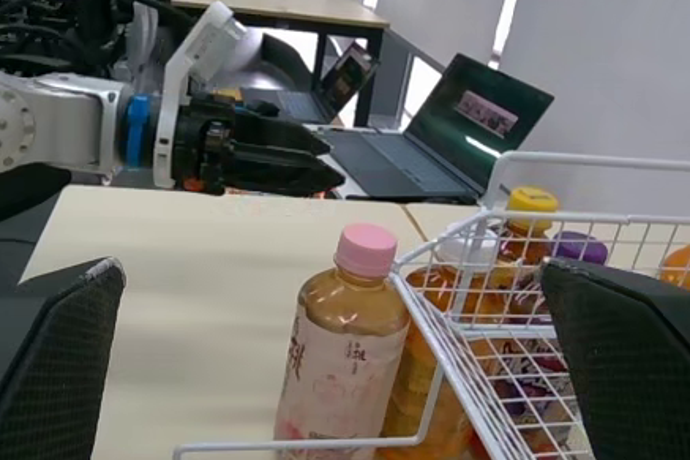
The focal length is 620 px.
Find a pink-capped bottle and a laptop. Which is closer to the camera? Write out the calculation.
Pink-capped bottle: pixel (351, 326), depth ≈ 32.0 cm
Laptop: pixel (480, 113), depth ≈ 123.6 cm
Compare the depths: 32.0 < 123.6
Closer to the camera: pink-capped bottle
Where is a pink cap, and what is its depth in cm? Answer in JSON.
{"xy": [368, 248], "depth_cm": 32.1}
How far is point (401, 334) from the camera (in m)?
0.333
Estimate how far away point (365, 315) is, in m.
0.320
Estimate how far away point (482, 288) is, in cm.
34.0
